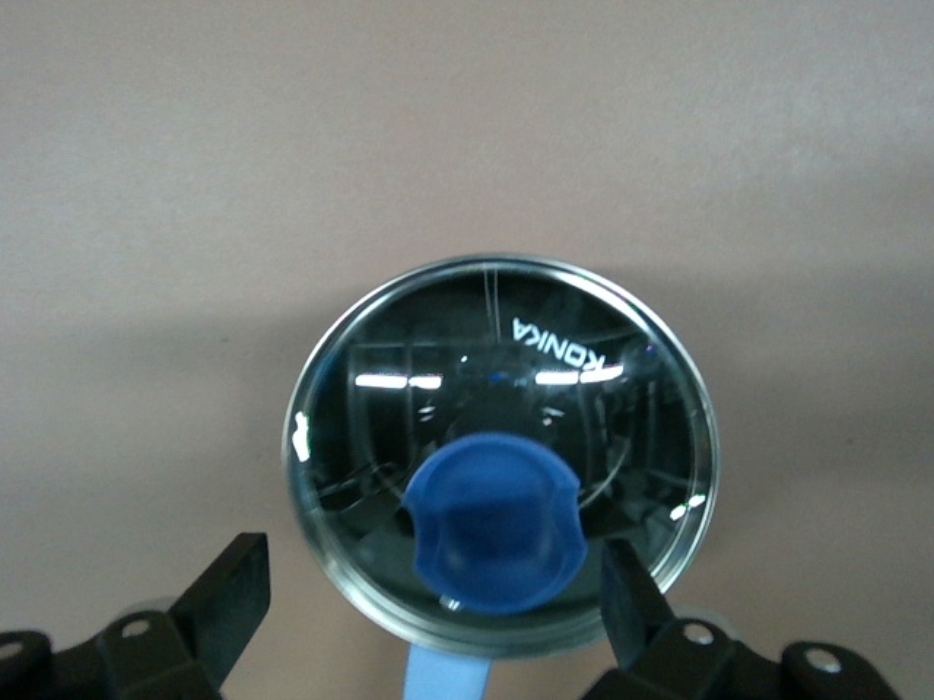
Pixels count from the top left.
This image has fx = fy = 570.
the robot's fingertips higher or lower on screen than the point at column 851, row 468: lower
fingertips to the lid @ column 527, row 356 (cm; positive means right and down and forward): 3, -6, 5
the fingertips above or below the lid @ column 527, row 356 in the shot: below
